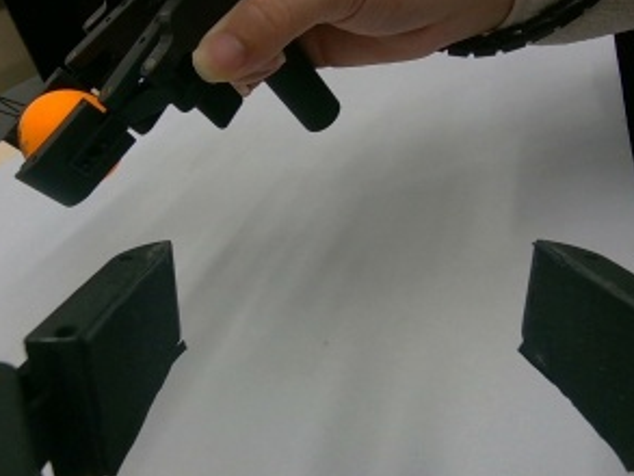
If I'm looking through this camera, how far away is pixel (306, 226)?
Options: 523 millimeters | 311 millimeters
311 millimeters
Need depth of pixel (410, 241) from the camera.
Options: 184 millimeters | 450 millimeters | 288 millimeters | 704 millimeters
288 millimeters
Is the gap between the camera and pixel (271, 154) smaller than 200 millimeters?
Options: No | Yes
No
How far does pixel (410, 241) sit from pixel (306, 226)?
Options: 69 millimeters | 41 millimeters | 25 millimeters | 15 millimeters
69 millimeters
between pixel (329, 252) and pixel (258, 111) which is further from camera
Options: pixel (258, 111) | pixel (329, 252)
pixel (258, 111)
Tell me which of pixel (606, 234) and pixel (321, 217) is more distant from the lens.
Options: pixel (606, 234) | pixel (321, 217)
pixel (321, 217)
